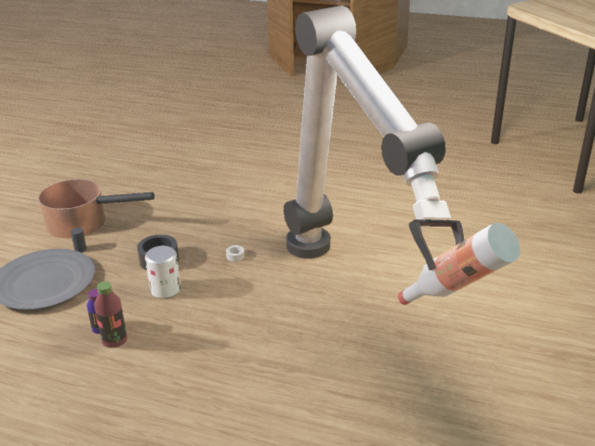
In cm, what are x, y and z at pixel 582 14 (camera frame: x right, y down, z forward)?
(83.7, -61.3, 213.5)

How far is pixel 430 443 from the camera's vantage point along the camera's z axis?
137.7 cm

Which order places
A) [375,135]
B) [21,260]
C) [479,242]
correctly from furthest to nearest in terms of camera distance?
[375,135], [21,260], [479,242]

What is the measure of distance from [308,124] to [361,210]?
0.49 metres

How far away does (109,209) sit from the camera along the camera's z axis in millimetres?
2133

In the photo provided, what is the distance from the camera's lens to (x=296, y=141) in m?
2.50

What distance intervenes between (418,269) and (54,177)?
1201 millimetres

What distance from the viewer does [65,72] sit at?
3.11 m

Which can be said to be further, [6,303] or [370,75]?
[6,303]

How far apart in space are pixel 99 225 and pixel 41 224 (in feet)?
0.57

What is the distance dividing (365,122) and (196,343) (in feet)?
4.17

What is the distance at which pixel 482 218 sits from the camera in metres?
2.05

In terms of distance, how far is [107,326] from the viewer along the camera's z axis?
1588 mm

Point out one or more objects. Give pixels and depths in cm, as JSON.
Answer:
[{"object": "can", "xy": [163, 271], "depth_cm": 172.3}]

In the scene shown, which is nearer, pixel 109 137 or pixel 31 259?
pixel 31 259

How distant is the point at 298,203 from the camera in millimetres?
1846

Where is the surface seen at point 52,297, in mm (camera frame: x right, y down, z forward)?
(-596, 182, 1769)

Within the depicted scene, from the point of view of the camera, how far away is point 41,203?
2.03m
